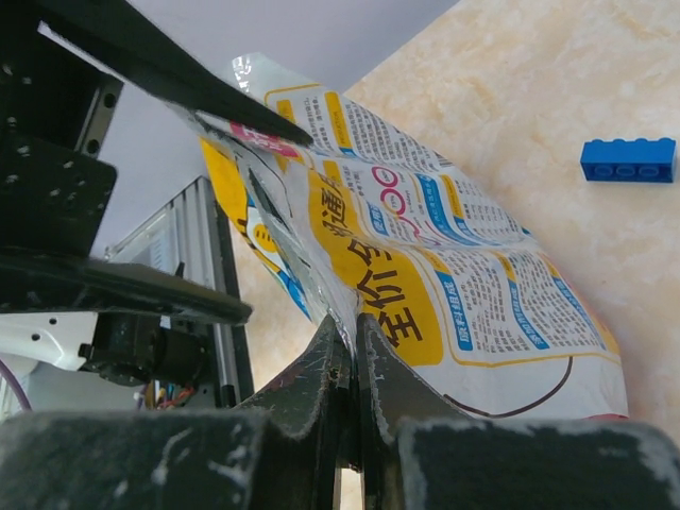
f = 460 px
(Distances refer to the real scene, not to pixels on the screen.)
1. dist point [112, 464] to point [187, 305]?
~134 millimeters
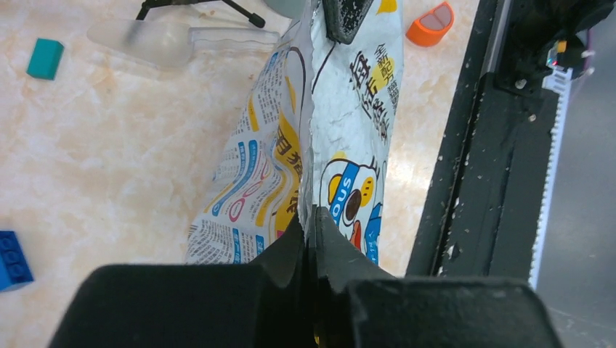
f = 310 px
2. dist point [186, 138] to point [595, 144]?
~578 millimeters
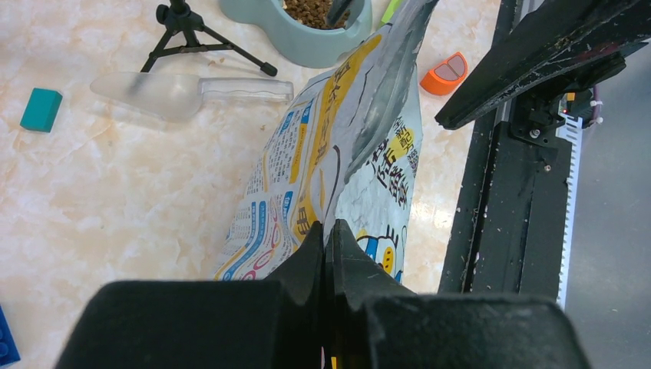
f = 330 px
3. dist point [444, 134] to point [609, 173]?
~261 millimeters
